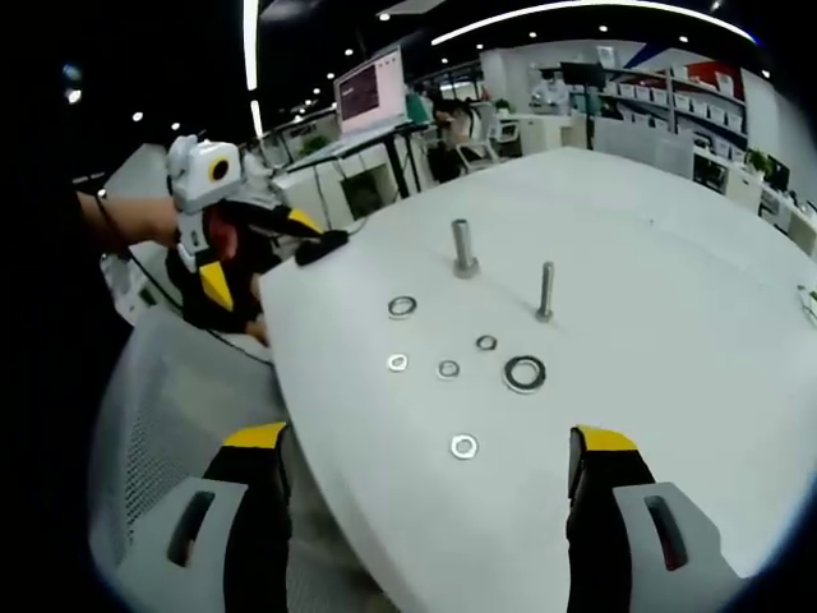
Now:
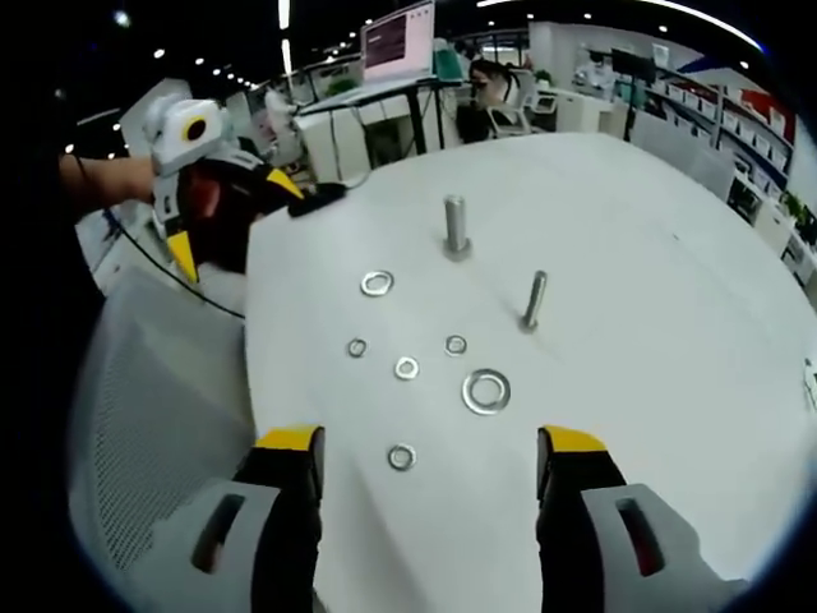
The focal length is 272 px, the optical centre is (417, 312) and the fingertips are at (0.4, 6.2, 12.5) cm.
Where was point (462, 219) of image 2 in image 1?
[468, 240]
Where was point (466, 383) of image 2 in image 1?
[505, 371]
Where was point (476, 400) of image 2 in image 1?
[517, 383]
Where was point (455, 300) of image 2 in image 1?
[475, 308]
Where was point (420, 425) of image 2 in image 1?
[473, 414]
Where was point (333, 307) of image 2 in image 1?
[365, 333]
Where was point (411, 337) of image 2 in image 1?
[445, 345]
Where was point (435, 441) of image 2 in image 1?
[490, 426]
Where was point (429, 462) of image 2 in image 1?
[487, 448]
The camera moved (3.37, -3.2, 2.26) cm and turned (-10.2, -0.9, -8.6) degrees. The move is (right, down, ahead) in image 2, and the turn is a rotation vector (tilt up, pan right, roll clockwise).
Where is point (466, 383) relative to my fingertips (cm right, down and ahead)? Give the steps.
Match in image 1: (505, 371)
Lens distortion: small
With the camera's turn undone = (505, 371) rotated by (10.2, 0.9, 8.6) degrees = (501, 334)
Disparity in y = 334 - 383 = -49 px
Pixels from centre = 334 - 312 = 22 px
Depth = (focal length * move down - pixels from centre * move ahead) / disparity = (272 * (-3.2) - 22 * 2.26) / (-49) = (-870.4 - 49.72) / (-49) = -920.12 / (-49) = 18.8 cm
Right of the camera: about 3.5 cm
Down from the camera: about 5.1 cm
Offset = (right, down, depth) - fingertips = (3.5, 5.1, 18.8) - (0.4, 6.2, 12.5) = (3.1, -1.1, 6.3) cm
Is that point where the fingertips would close? no
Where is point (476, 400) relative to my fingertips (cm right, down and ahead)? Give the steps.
Match in image 1: (517, 383)
Lens distortion: small
With the camera's turn undone = (517, 383) rotated by (10.2, 0.9, 8.6) degrees = (510, 347)
Disparity in y = 347 - 400 = -53 px
Pixels from centre = 347 - 312 = 35 px
Depth = (focal length * move down - pixels from centre * move ahead) / disparity = (272 * (-3.2) - 35 * 2.26) / (-53) = (-870.4 - 79.1) / (-53) = -949.5 / (-53) = 17.9 cm
Right of the camera: about 4.1 cm
Down from the camera: about 6.1 cm
Offset = (right, down, depth) - fingertips = (4.1, 6.1, 17.9) - (0.4, 6.2, 12.5) = (3.7, -0.1, 5.4) cm
Is that point where the fingertips would close? no
